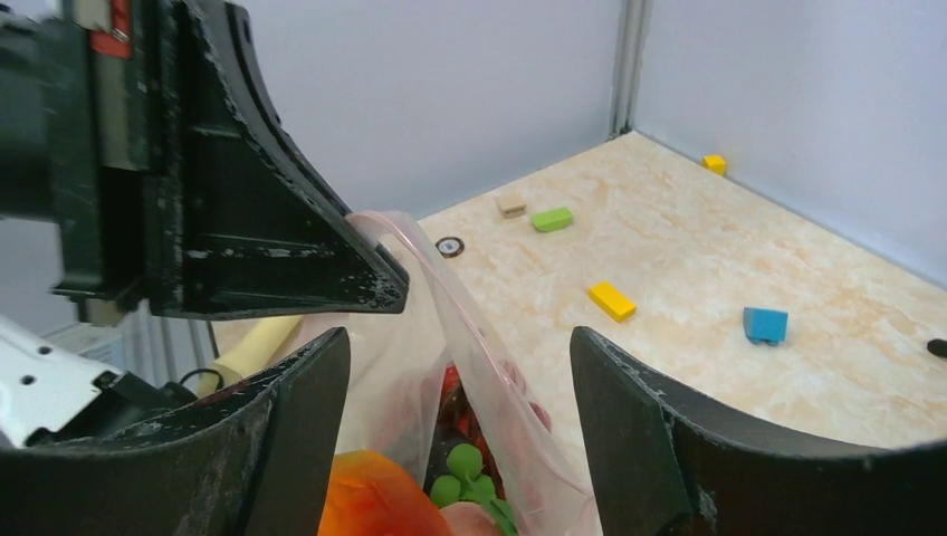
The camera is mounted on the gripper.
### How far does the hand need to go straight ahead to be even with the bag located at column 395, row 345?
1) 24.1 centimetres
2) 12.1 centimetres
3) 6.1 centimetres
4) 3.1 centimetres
4

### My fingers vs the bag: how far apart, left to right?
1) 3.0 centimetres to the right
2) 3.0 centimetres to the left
2

